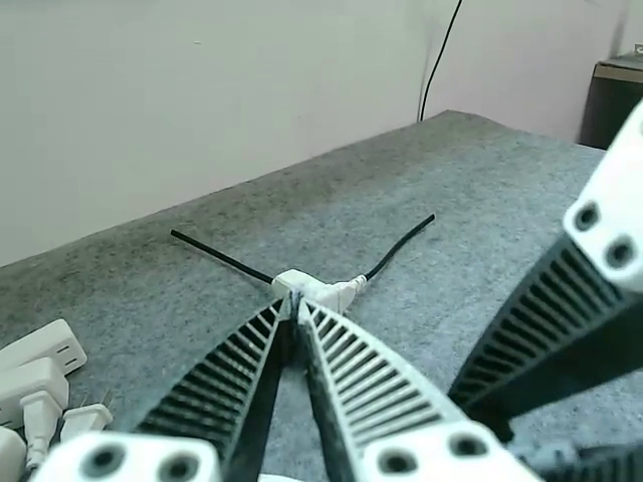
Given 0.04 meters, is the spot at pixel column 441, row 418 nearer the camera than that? No
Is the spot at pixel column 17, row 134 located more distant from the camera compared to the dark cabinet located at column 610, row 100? No
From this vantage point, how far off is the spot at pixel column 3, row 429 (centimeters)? 21.5 centimeters, roughly.
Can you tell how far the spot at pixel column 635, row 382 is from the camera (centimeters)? About 25.8 centimeters from the camera.
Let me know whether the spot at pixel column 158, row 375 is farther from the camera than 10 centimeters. Yes
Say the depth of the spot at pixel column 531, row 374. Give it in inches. Roughly 4.0 inches.
